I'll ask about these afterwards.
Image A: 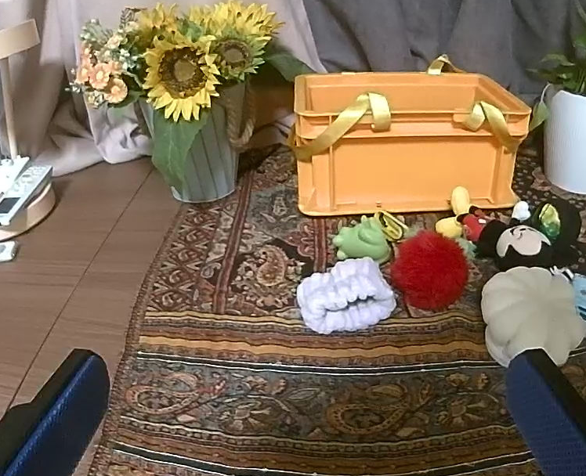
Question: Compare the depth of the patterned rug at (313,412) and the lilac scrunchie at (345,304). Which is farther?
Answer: lilac scrunchie

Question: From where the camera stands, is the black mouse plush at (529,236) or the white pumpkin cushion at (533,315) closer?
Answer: white pumpkin cushion

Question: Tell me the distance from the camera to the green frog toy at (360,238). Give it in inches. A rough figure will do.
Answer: 20

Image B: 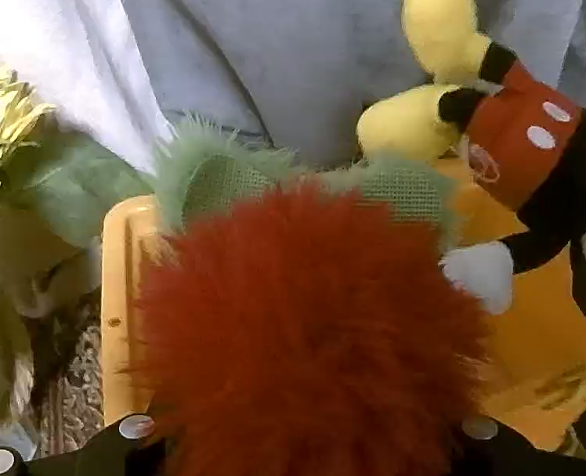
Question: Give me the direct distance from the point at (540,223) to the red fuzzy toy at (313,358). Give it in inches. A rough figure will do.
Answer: 4

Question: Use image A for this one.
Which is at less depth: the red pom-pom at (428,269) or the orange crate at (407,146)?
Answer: red pom-pom

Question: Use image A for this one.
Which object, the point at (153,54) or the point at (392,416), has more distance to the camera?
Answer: point at (153,54)

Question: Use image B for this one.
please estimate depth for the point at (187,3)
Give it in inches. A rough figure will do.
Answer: 11

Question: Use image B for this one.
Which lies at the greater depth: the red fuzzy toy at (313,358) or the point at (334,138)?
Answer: point at (334,138)

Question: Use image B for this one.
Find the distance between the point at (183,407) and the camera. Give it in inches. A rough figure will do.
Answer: 3

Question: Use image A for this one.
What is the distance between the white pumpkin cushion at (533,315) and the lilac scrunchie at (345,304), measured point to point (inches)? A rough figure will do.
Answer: 7

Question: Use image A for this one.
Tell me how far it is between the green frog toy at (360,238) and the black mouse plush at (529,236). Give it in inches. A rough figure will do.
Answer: 7

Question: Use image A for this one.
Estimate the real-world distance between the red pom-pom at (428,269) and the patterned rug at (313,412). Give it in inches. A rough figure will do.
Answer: 7

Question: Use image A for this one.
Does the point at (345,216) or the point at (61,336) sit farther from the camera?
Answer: point at (345,216)

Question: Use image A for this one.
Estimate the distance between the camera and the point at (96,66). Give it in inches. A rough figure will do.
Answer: 20

